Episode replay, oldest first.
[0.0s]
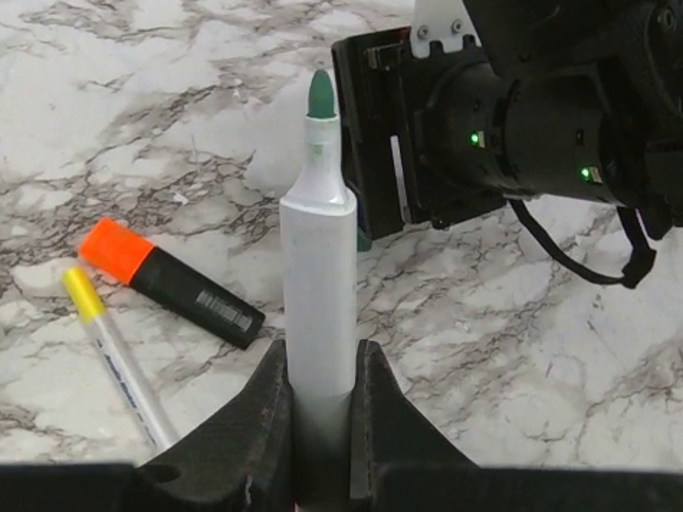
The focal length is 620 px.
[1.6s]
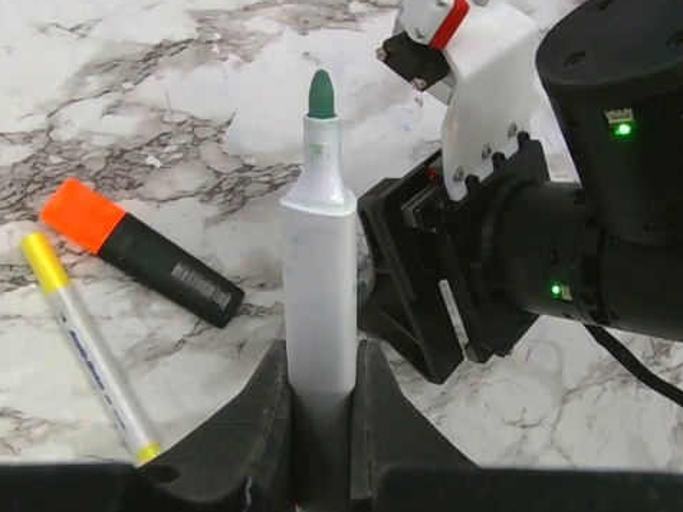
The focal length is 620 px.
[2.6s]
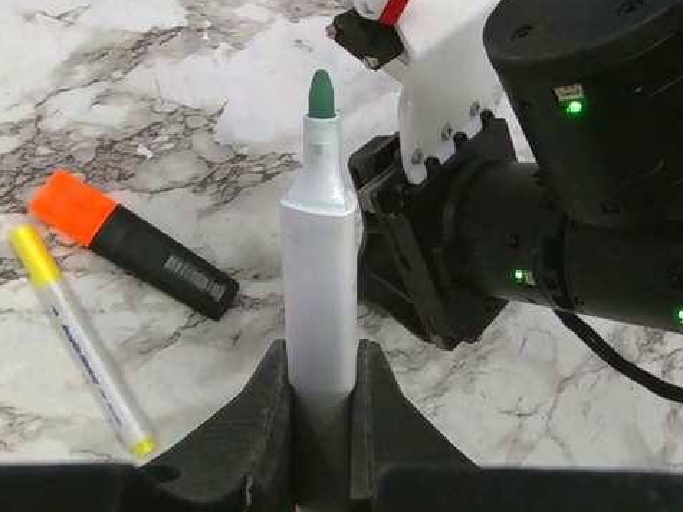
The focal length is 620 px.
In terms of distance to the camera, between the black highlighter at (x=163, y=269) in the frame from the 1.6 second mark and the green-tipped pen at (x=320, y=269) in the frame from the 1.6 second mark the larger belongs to the black highlighter.
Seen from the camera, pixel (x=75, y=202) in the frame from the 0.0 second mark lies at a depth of fourteen inches.
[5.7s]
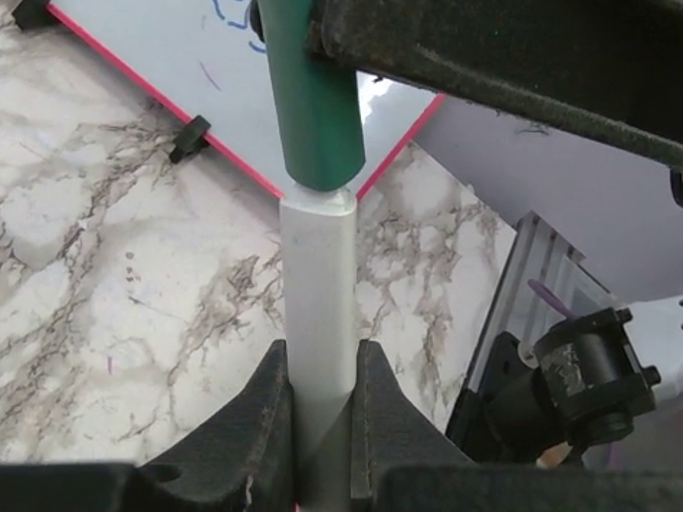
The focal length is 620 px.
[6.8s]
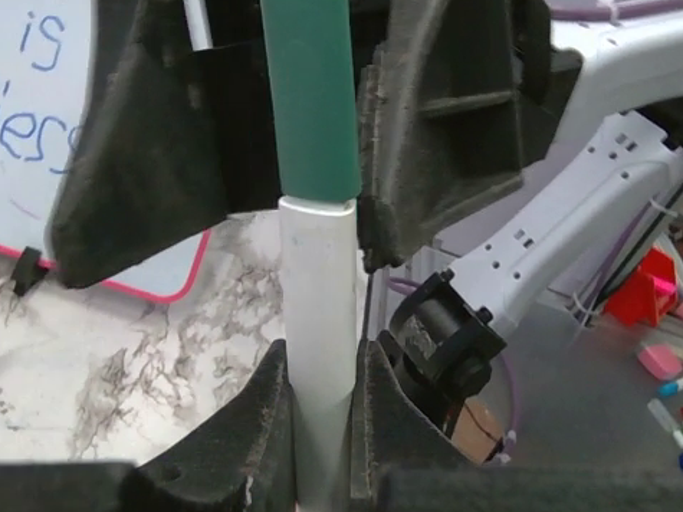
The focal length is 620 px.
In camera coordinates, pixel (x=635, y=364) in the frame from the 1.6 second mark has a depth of eleven inches.
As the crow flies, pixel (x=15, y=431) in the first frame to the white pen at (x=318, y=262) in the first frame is eleven inches.
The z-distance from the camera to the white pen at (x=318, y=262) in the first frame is four inches.
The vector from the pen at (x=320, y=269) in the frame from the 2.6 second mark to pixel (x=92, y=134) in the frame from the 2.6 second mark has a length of eleven inches.
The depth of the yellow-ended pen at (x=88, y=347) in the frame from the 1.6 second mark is twelve inches.
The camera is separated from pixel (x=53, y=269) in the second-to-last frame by sixteen inches.
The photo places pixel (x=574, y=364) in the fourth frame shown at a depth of seventeen inches.
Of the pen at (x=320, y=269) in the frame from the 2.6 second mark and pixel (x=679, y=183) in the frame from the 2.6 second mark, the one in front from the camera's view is the pen at (x=320, y=269) in the frame from the 2.6 second mark.
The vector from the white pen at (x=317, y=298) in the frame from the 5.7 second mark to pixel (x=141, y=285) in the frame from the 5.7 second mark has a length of fourteen inches.
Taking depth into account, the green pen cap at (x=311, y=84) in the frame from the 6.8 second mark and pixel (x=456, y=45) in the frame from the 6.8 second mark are three inches apart.
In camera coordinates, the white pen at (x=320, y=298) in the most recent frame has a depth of four inches.
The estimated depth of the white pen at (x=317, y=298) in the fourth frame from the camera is four inches.
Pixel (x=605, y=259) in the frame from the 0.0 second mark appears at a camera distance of eighteen inches.
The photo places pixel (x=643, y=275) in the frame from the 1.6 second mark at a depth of eight inches.
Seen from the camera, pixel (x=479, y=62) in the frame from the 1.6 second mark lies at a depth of nine inches.
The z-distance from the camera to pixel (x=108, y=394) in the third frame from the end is twelve inches.
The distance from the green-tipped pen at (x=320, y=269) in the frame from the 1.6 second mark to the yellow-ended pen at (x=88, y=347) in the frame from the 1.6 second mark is nine inches.
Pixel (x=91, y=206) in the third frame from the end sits twelve inches from the camera.
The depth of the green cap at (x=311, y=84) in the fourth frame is four inches.
